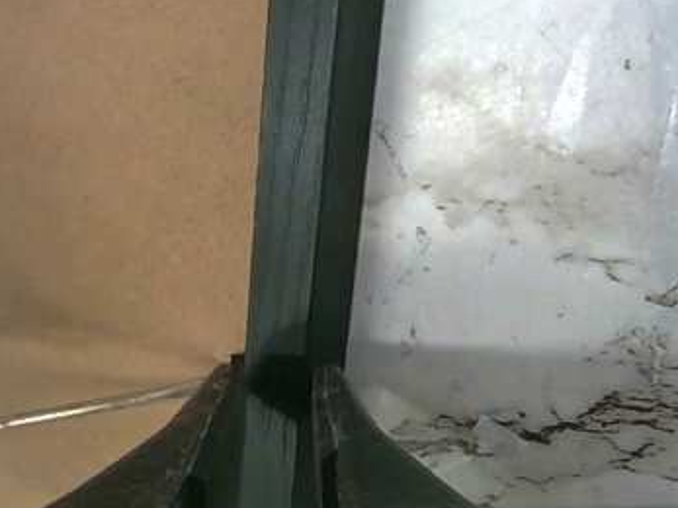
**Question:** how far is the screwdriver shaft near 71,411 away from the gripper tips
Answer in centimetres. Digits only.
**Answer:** 7.8

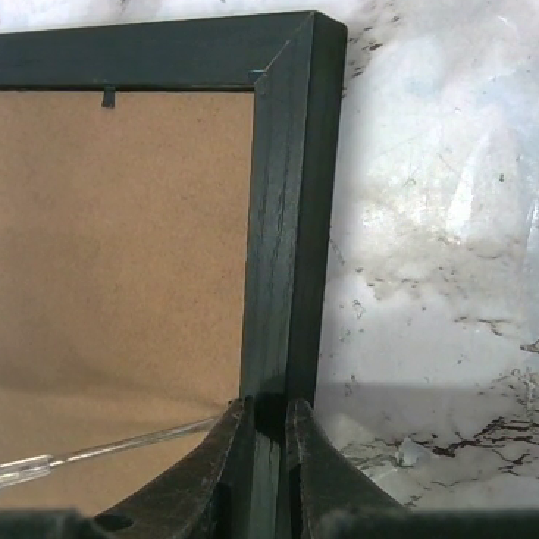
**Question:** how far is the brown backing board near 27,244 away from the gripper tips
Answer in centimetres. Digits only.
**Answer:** 11.6

